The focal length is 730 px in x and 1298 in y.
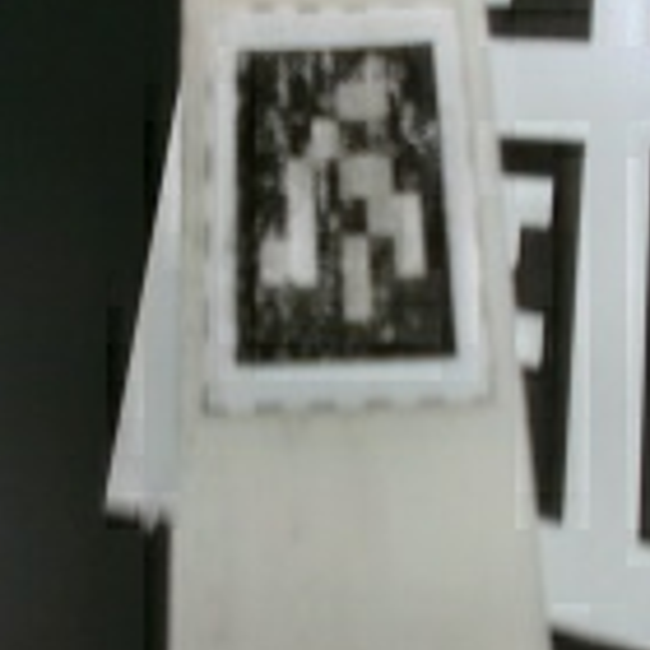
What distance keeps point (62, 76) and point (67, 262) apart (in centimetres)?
3.4

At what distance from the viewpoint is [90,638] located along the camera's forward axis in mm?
161

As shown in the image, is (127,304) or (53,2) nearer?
(127,304)

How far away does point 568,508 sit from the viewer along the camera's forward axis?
5.62 inches

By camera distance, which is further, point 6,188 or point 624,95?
point 6,188

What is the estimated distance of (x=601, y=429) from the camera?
0.145 meters

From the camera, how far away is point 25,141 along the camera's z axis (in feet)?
0.660

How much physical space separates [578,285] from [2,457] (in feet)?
0.445

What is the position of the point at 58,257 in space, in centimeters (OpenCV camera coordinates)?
(-6.9, -1.0, 18.9)

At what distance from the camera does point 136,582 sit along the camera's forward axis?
0.529ft

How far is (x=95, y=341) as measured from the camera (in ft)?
0.590

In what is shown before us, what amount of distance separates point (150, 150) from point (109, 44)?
1.03 inches

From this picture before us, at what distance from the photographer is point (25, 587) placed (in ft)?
0.551

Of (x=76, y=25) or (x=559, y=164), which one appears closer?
(x=559, y=164)

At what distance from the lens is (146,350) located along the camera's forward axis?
175mm

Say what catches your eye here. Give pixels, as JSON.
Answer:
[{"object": "long white tagged panel", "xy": [341, 559]}]

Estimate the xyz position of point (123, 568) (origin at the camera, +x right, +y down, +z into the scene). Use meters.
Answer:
(-0.046, 0.031, 0.163)

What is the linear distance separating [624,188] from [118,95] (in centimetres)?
12.6
